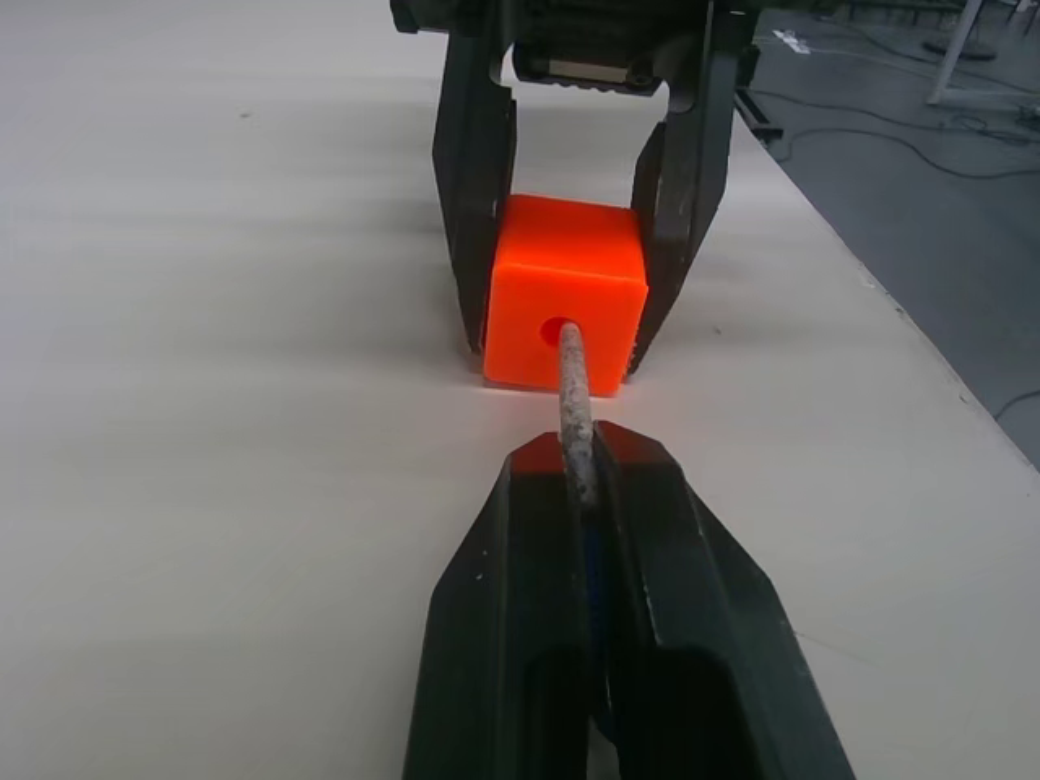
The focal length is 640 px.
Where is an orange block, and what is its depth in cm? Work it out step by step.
Position in the image: (569, 259)
Edges: (490, 285), (642, 305)
Apparent size = sqrt((642 - 490)**2 + (305 - 285)**2) = 153 px
Physical size ~ 2.8 cm
Depth = focal length * physical size / apparent size = 640 * 2.8 / 153 = 11.7 cm
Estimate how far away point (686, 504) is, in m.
0.071
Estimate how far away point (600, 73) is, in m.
0.144
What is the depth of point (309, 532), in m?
0.101
